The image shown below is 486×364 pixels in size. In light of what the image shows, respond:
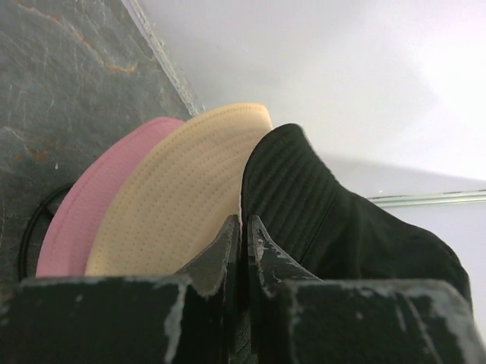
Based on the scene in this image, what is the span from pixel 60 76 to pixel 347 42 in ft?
1.321

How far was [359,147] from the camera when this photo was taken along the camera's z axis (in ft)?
2.376

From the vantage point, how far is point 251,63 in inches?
19.89

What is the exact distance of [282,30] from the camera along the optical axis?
0.452 meters

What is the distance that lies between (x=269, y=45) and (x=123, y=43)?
21.9 centimetres

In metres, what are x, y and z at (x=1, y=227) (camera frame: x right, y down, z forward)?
(-0.189, 0.035, 0.224)

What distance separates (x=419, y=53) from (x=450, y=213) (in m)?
0.712

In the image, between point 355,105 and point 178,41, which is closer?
point 178,41

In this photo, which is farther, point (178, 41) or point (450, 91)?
point (450, 91)

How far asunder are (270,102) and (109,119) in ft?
1.062

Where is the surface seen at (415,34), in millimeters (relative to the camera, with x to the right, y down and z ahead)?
(259, -227, 451)

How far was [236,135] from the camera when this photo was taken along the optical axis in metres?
0.207

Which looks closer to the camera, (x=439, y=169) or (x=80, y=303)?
(x=80, y=303)

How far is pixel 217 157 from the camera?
0.643 ft

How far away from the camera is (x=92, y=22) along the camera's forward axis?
34.3cm

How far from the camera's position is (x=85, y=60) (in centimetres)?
32.6

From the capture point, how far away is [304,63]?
1.653ft

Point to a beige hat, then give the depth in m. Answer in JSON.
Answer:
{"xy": [183, 197], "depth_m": 0.183}
